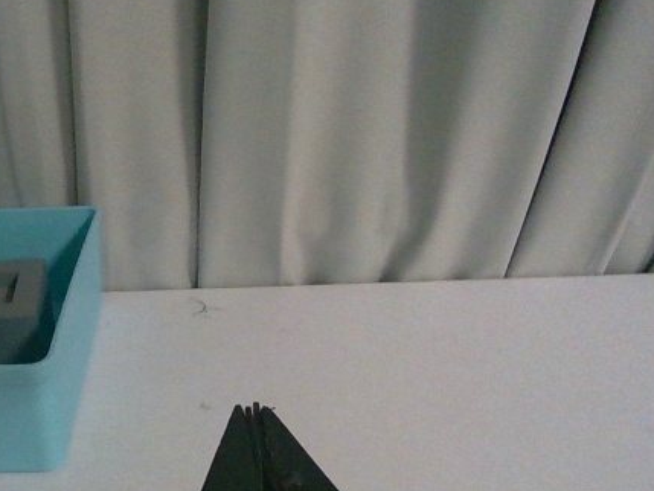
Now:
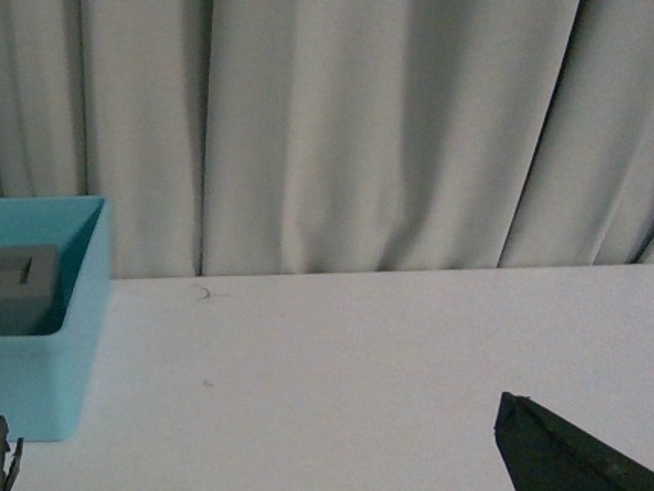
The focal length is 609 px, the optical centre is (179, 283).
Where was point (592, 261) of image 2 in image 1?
[603, 270]
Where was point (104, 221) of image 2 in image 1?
[95, 233]
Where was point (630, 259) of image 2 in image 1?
[641, 269]
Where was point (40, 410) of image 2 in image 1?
[26, 441]
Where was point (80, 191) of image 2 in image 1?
[69, 199]
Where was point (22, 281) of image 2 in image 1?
[7, 299]
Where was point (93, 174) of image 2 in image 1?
[83, 182]
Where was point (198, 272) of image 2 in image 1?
[194, 283]
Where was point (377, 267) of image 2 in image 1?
[380, 278]
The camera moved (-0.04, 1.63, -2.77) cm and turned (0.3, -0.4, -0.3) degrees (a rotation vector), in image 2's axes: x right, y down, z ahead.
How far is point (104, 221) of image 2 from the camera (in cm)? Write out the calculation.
Same point in image 1: (95, 233)
Lens distortion: small
With the camera's turn undone = (95, 233) rotated by (-0.3, 0.4, 0.3) degrees = (100, 236)
Disparity in y = 236 − 221 = 15 px
Pixels from centre = 236 − 283 = -47 px
Depth = (focal length × move down − pixels from centre × move ahead) ÷ disparity = (609 × 1.63 − (-47) × (-2.77)) ÷ 15 = (992.67 − 130.19) ÷ 15 = 862.48 ÷ 15 = 57.5 cm
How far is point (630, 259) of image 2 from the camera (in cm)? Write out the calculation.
Same point in image 1: (641, 269)
Lens distortion: too large to triangulate
Estimated depth ≈ 67.4 cm
